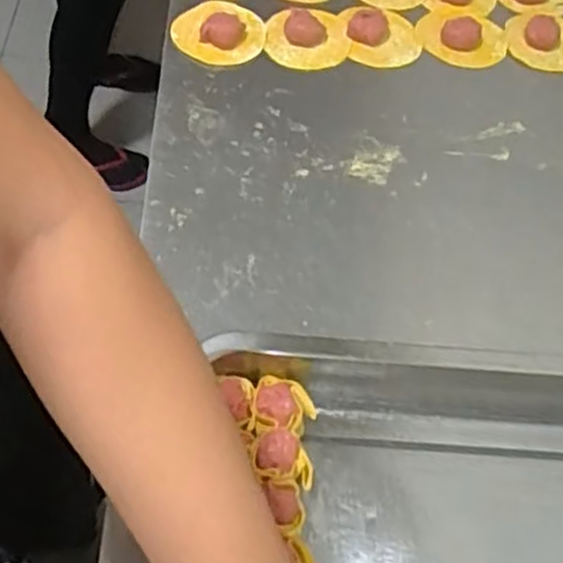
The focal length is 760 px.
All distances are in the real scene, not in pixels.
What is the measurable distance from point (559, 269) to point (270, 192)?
22.7 centimetres

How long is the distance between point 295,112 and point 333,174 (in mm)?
71

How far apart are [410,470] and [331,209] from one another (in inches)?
7.84

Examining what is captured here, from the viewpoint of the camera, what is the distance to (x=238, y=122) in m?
0.628

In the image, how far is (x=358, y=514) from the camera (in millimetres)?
491

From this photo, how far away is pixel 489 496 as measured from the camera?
0.508 m

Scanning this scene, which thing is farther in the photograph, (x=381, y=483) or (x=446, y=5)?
(x=446, y=5)

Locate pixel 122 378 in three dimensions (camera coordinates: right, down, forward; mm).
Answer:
(-59, 36, 287)

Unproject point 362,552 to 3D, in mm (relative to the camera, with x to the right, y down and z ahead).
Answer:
(47, 159, 482)

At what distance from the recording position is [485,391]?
1.739 feet

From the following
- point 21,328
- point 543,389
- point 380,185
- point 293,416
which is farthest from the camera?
point 380,185

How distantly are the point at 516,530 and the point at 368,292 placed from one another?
0.581 ft

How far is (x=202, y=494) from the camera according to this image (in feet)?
0.977

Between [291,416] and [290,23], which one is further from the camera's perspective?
[290,23]

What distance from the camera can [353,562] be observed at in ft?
1.564

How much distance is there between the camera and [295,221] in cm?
58.2

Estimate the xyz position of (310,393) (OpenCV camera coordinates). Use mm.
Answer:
(18, 70, 496)

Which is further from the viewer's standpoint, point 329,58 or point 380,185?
point 329,58

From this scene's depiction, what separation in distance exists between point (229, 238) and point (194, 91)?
14.9cm

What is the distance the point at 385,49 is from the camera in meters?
0.687

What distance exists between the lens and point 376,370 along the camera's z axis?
515 millimetres

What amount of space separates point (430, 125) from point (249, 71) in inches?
6.51

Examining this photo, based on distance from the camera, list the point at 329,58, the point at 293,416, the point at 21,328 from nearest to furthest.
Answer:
the point at 21,328 < the point at 293,416 < the point at 329,58
